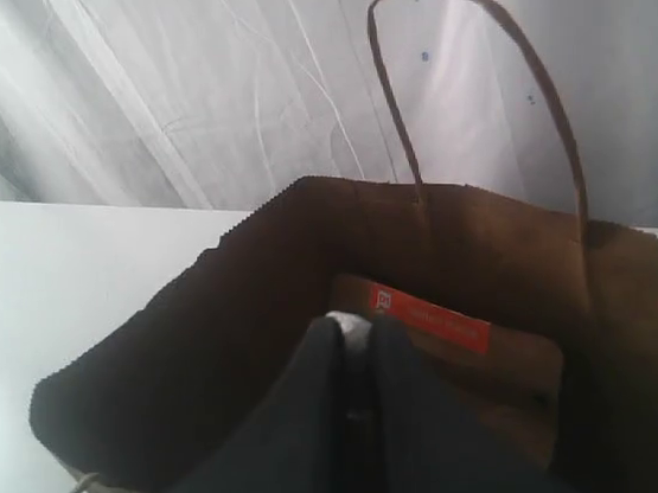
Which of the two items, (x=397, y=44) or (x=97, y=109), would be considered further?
(x=97, y=109)

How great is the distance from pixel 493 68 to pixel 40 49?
0.606 meters

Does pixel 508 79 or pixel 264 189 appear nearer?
pixel 508 79

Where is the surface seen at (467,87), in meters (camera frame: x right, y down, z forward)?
(0.141, -0.162, 0.584)

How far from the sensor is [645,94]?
519mm

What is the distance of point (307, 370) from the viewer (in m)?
0.095

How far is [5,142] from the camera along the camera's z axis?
1012 millimetres

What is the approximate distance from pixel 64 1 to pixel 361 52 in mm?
380

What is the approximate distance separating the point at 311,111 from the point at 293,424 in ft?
2.102

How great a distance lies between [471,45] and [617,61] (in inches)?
5.06

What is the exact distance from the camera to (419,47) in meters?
0.569

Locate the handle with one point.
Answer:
(537, 66)

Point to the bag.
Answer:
[263, 271]

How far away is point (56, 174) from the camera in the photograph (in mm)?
1020

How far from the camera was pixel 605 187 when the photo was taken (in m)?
0.611

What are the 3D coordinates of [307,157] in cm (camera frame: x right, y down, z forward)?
(-2.8, -11.6, 75.3)

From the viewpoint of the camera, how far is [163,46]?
2.299ft

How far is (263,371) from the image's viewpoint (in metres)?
0.303
